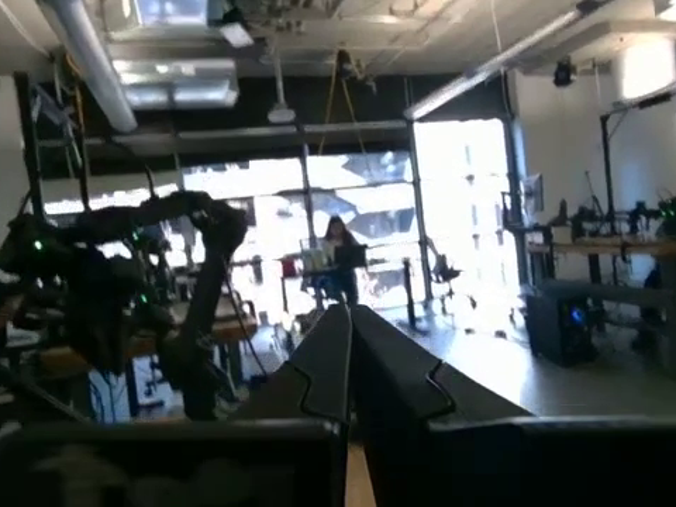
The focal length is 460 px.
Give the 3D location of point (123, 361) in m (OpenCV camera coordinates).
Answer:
(-0.260, 0.130, 0.541)

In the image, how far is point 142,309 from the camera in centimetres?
59.4

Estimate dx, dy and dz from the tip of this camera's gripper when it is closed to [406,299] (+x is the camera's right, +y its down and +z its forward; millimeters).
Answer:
(727, 476, 4913)

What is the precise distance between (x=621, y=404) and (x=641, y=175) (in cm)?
239.9

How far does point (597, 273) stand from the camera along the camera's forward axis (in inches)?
143.38

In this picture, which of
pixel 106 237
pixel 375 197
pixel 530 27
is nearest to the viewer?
pixel 106 237

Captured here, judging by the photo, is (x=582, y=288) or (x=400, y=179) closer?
(x=582, y=288)

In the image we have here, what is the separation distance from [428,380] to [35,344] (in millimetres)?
1989

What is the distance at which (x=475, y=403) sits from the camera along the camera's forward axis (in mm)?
65

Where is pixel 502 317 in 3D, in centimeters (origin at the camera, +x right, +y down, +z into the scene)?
(166.9, 65.3, 477.6)

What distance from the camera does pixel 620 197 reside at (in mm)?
4315

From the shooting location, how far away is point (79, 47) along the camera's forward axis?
9.004 ft

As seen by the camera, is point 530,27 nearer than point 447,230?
Yes

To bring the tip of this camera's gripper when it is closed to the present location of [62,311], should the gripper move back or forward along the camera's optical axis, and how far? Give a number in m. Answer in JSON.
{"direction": "forward", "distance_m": 0.417}

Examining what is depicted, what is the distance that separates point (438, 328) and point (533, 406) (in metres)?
2.131

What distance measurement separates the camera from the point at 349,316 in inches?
3.94

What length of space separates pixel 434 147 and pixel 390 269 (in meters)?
1.414

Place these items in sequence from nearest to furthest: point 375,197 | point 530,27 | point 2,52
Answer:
1. point 2,52
2. point 530,27
3. point 375,197

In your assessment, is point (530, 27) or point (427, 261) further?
point (427, 261)

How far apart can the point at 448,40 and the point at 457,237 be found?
1.997 meters

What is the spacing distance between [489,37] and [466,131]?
3.443ft

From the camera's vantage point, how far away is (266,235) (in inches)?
182.46

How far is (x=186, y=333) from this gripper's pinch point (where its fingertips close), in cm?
68.8

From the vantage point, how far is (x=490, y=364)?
3.669m

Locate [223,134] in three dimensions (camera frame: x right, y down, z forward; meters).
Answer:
(-1.147, -1.187, 4.517)

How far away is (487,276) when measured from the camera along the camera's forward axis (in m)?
5.112

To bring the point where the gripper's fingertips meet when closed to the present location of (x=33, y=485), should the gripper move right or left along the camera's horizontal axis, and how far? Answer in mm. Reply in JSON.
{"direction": "left", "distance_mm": 28}
